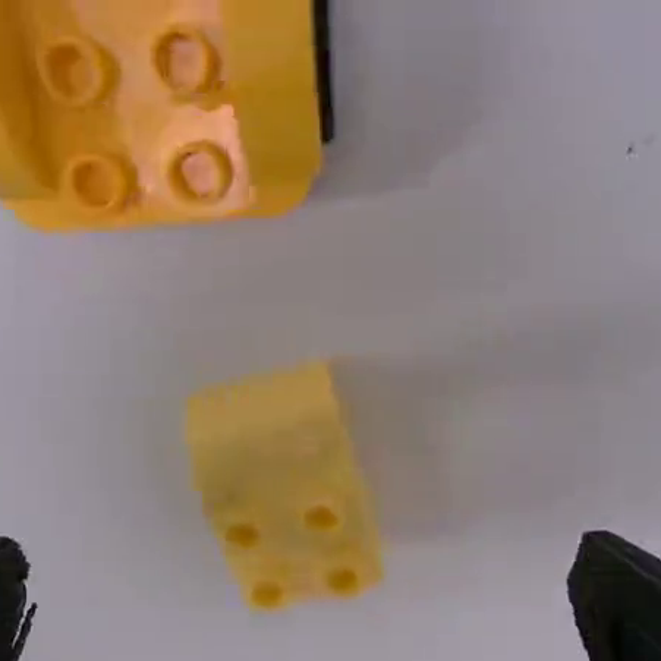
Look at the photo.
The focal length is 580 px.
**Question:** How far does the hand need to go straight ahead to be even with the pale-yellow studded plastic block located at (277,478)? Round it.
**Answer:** roughly 2 cm

